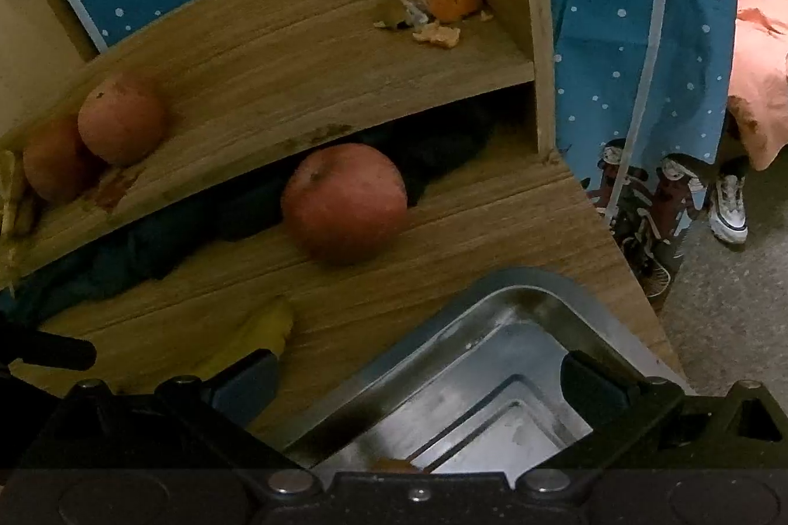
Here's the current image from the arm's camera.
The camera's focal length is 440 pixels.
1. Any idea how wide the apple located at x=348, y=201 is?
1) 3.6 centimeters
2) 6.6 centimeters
2
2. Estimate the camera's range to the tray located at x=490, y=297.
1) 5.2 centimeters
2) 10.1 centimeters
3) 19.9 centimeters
3
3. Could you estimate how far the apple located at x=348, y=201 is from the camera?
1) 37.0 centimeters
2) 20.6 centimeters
2
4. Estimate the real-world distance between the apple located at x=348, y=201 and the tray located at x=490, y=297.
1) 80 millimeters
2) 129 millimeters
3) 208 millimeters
1
